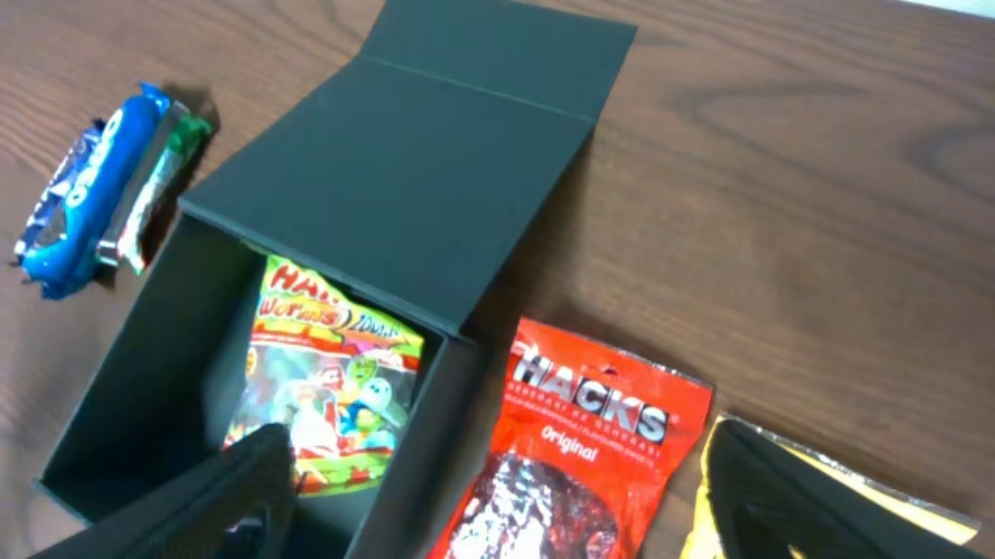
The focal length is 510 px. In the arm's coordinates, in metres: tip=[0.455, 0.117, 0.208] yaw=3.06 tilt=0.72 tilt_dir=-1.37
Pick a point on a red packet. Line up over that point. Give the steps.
Red packet: pixel (599, 426)
Going straight down, the gripper lands at: (578, 429)
Gap right in the image ≈ 0.011 m
Gap up in the image ≈ 0.002 m
Image right, in the arm's axes = (cos(yaw), sin(yaw)) = (cos(3.06), sin(3.06)) = (-0.997, 0.082)
Image up, in the arm's axes = (-sin(yaw), cos(yaw)) = (-0.082, -0.997)
Move = gap right × image right + gap up × image up = 0.011 × (-0.997, 0.082) + 0.002 × (-0.082, -0.997) = (-0.011, -0.001) m
New position = tip + move = (0.455, 0.117) + (-0.011, -0.001) = (0.444, 0.116) m
Length of the move = √((-0.011)² + (-0.001)²) = 0.011 m
Lined up already (within 0.02 m)? 0.011 < 0.02, so yes
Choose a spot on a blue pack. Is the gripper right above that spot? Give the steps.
Blue pack: pixel (56, 258)
Going straight down, the gripper lands at: (578, 429)
Gap right in the image ≈ -0.387 m
Gap up in the image ≈ 0.120 m
Image right, in the arm's axes = (cos(yaw), sin(yaw)) = (cos(3.06), sin(3.06)) = (-0.997, 0.082)
Image up, in the arm's axes = (-sin(yaw), cos(yaw)) = (-0.082, -0.997)
Move = gap right × image right + gap up × image up = -0.387 × (-0.997, 0.082) + 0.120 × (-0.082, -0.997) = (0.376, -0.151) m
New position = tip + move = (0.455, 0.117) + (0.376, -0.151) = (0.831, -0.034) m
Length of the move = √(0.376² + (-0.151)²) = 0.405 m
Lined up (within 0.02 m)? 0.405 ≥ 0.02, so no
